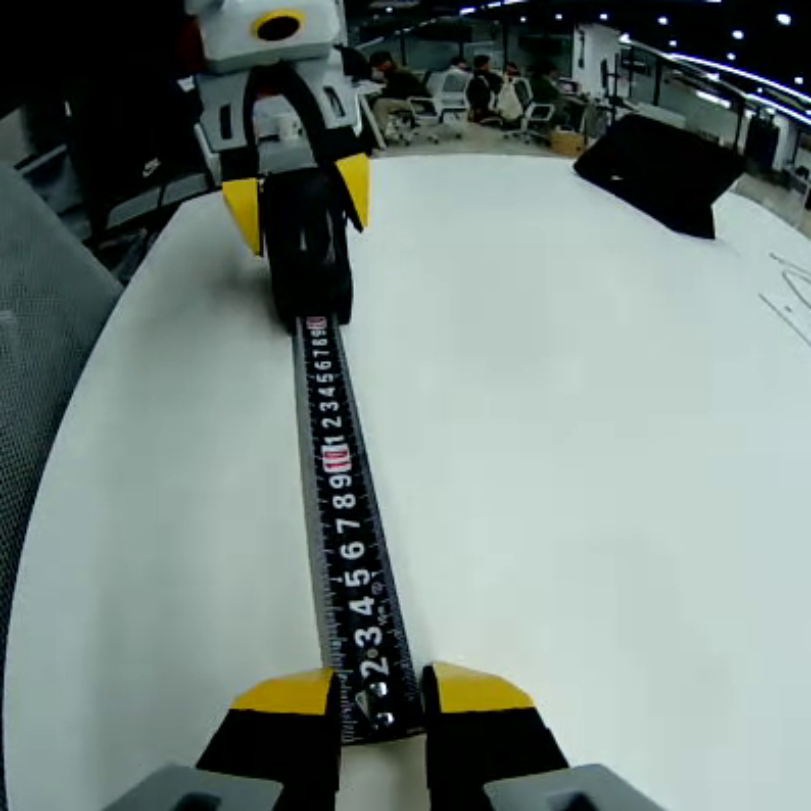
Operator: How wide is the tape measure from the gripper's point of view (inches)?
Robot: 1.0in
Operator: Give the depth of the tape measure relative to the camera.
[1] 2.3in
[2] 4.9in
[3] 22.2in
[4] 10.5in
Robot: [2] 4.9in
